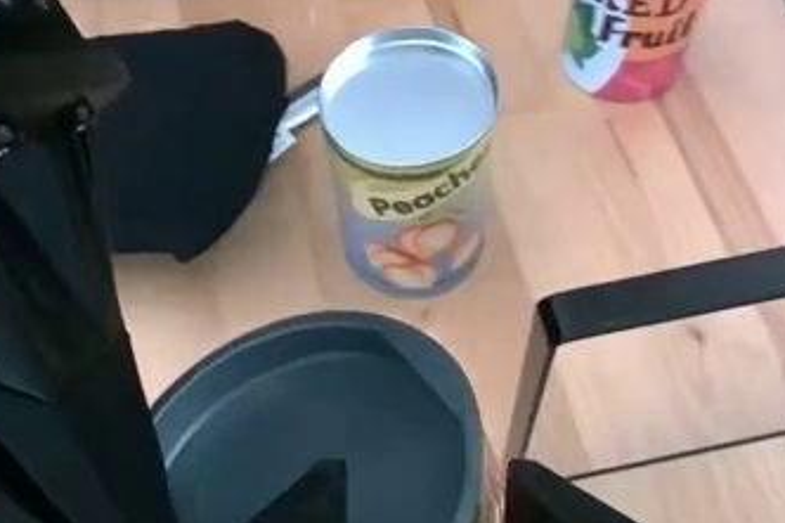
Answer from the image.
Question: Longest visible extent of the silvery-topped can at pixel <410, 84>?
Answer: Approx. 4.4 inches

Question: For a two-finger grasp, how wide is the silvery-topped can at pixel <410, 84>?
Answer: Approx. 2.3 inches

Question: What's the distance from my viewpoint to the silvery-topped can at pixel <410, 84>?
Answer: Approx. 11.4 inches

